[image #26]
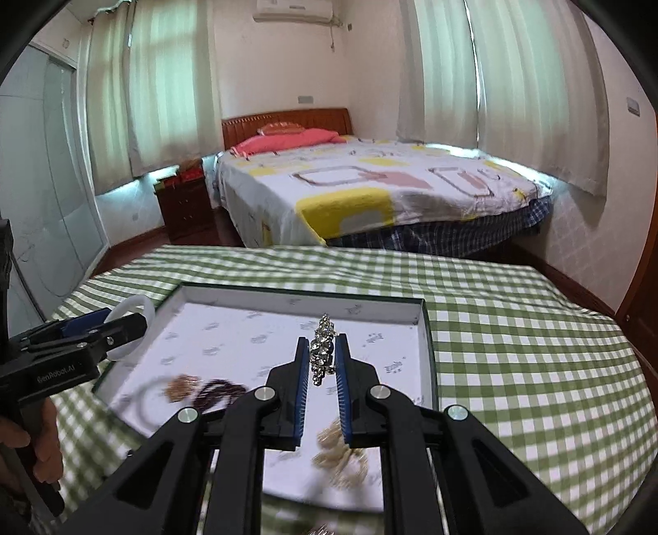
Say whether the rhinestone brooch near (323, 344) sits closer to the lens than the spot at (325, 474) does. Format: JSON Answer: {"result": true}
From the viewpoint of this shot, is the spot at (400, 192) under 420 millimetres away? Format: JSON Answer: {"result": false}
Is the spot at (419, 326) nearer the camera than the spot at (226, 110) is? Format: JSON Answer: {"result": true}
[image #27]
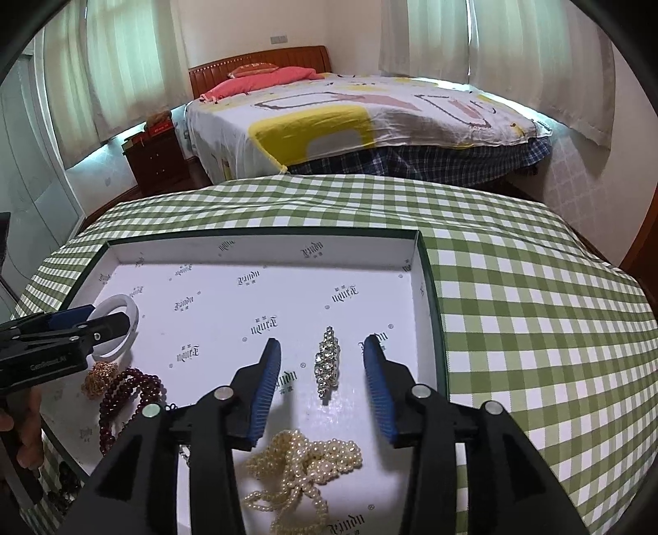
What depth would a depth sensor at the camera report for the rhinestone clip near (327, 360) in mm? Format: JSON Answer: {"result_mm": 141}
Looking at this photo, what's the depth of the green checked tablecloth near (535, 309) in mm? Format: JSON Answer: {"result_mm": 147}
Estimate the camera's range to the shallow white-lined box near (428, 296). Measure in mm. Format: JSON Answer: {"result_mm": 135}
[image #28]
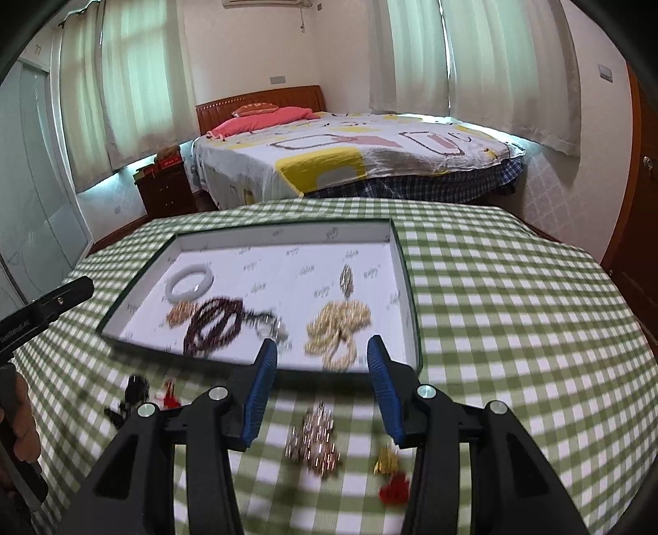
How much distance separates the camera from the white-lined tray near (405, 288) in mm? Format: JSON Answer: {"result_mm": 215}
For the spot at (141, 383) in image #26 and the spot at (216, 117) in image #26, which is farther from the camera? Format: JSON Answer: {"result": "spot at (216, 117) in image #26"}
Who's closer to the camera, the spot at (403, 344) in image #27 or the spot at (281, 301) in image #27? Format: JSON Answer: {"result": "spot at (403, 344) in image #27"}
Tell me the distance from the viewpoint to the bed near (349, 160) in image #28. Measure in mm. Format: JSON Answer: {"result_mm": 538}
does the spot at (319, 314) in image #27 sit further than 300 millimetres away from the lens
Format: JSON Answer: {"result": false}
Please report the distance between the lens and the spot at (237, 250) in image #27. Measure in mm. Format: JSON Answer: {"result_mm": 198}
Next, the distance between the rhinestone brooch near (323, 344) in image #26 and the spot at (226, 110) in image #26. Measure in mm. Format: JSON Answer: {"result_mm": 2602}
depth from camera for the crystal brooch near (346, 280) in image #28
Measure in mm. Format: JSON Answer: {"result_mm": 269}
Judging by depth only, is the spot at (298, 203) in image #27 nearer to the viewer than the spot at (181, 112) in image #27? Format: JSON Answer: {"result": true}
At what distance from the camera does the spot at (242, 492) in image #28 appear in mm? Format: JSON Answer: {"result_mm": 119}
